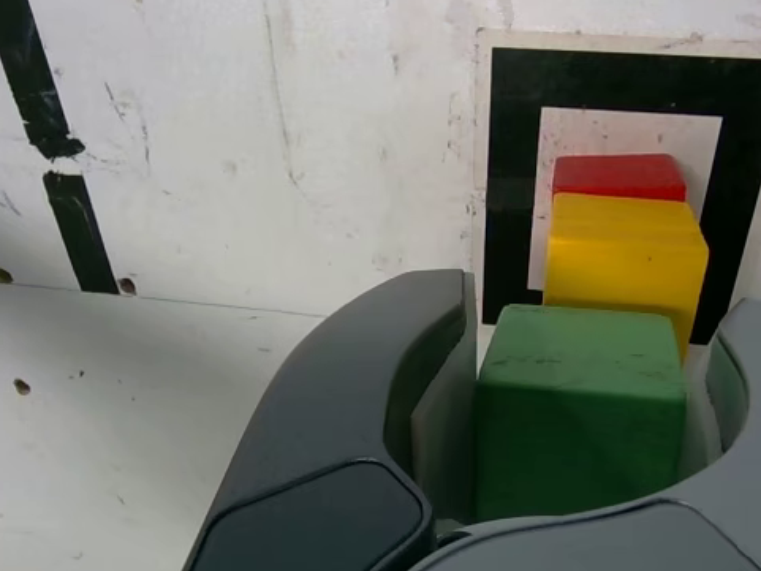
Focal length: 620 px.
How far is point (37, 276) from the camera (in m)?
0.289
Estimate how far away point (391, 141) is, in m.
0.225
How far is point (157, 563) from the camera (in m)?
0.394
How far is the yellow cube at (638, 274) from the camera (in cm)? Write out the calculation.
True size: about 3.6 cm
Opposite edges: (548, 261), (701, 283)
Size in the image = sqrt((701 - 548)^2 + (283 - 261)^2) = 155 px
Depth = focal length * true size / size in the image = 620 * 3.6 / 155 = 14.4 cm
